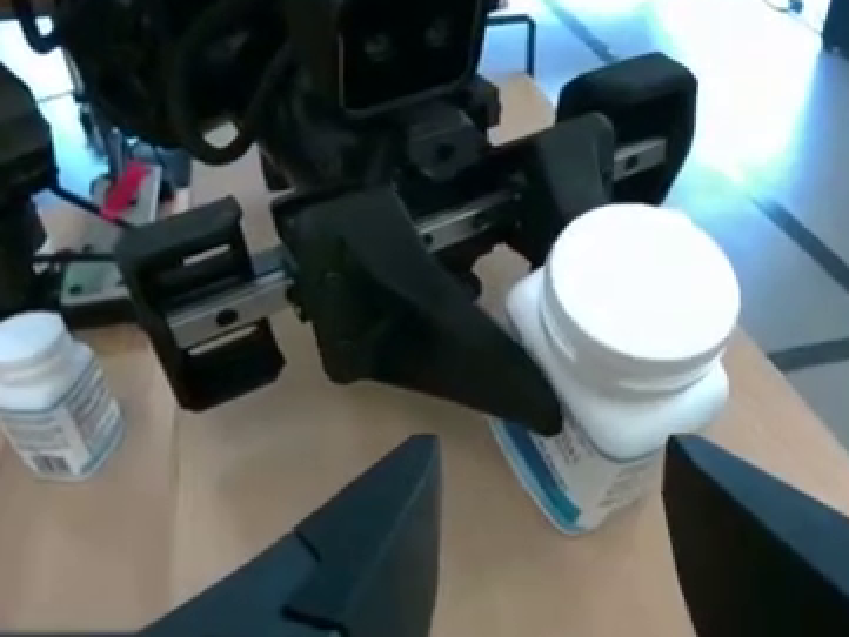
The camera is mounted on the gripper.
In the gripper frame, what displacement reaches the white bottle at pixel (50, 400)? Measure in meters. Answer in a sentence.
In the end effector's own frame, reaching the white bottle at pixel (50, 400) takes a move of 0.232 metres left, 0.102 metres down and 0.248 metres forward.
